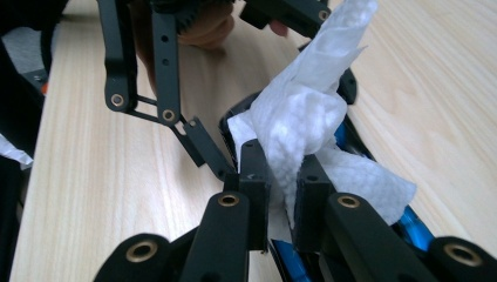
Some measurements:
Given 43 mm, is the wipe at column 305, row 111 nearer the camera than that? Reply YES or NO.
NO
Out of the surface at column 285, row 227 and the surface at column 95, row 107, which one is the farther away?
the surface at column 95, row 107
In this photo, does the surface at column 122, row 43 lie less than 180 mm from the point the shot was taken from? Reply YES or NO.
YES
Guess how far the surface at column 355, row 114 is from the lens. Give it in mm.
168 mm
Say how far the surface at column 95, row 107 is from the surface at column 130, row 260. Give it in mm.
171 mm
